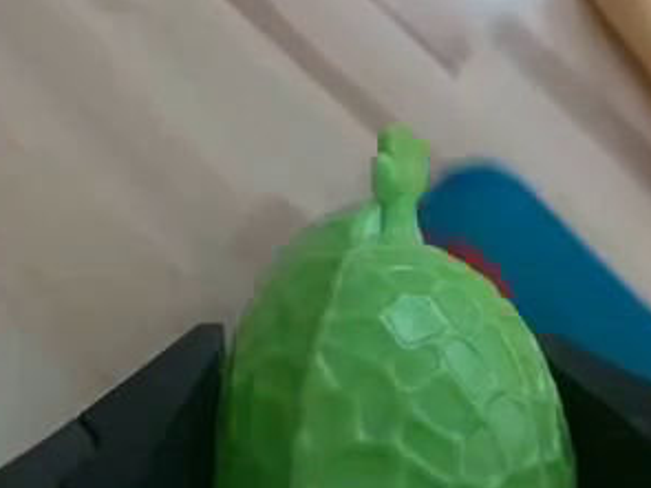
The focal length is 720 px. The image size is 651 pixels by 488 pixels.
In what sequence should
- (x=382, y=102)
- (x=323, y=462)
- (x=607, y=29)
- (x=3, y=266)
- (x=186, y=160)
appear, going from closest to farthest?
(x=323, y=462) < (x=3, y=266) < (x=186, y=160) < (x=382, y=102) < (x=607, y=29)

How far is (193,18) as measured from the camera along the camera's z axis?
263 millimetres

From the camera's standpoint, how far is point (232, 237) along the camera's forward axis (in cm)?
24.9

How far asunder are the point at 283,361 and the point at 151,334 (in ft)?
0.528

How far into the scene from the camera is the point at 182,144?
0.252 metres

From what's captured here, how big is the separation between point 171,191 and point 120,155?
21 mm

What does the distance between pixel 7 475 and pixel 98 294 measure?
176mm

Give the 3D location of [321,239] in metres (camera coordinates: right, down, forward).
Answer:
(-0.001, -0.001, 0.098)

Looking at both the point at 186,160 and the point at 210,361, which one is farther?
the point at 186,160

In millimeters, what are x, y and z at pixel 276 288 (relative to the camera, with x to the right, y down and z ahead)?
(-6, 6, 92)

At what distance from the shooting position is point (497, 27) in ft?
0.983

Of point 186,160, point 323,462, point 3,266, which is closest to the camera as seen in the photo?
point 323,462

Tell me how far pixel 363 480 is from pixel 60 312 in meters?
0.177

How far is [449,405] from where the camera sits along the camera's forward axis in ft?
0.256

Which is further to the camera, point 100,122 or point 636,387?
point 100,122

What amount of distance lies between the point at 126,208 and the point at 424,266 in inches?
6.68

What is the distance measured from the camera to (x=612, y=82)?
1.015 feet

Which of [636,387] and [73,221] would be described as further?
[73,221]

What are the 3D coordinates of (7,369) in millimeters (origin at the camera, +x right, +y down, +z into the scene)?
(-98, 39, 221)

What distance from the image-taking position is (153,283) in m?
0.238

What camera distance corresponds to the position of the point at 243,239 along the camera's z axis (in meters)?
0.250

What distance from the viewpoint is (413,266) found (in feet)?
0.299

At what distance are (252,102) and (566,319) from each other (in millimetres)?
131
